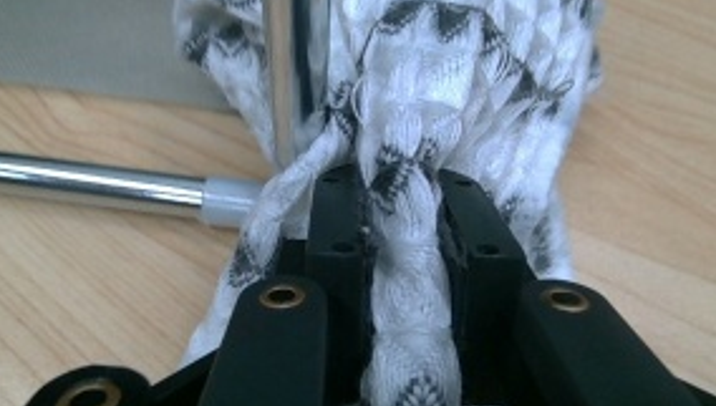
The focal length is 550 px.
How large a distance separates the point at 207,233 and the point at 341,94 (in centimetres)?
5.2

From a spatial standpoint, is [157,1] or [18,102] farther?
[157,1]

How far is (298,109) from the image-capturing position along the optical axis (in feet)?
0.32

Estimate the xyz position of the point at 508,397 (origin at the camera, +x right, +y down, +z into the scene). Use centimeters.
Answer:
(2.1, 2.7, 7.7)

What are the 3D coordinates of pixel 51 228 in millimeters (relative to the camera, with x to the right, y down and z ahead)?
(-72, 6, 127)

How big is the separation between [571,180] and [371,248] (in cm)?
8.2

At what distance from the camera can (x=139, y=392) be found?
59 mm

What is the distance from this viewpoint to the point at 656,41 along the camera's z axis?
17.7 cm

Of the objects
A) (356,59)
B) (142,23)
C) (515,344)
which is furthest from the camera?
(142,23)

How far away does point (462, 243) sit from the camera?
0.262ft

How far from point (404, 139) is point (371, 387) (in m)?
0.04

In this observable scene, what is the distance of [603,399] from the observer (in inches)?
2.17

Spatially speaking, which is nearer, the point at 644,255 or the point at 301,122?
the point at 301,122

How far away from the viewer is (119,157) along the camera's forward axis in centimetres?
13.8

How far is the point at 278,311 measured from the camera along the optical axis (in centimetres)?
6.8

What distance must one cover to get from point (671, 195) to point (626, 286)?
3.3cm

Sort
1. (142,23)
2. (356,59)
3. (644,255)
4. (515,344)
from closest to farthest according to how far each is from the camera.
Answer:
(515,344) → (356,59) → (644,255) → (142,23)

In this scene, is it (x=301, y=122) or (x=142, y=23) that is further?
(x=142, y=23)

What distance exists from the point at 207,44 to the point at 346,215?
5.3 centimetres

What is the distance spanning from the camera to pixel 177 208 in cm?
12.8

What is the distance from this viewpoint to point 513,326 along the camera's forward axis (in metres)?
0.08

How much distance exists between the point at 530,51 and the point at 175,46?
0.328ft

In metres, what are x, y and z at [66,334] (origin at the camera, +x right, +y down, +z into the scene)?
(-0.062, 0.028, 0.115)
